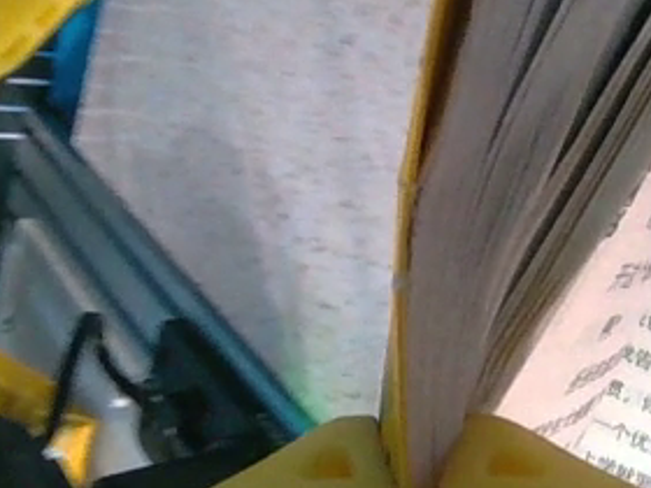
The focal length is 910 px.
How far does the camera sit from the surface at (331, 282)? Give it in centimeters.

34.3 centimeters

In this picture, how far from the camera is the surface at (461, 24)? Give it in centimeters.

8.0 centimeters

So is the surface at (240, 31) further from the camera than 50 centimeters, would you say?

No

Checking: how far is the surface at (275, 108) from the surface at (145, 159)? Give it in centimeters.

11.5 centimeters

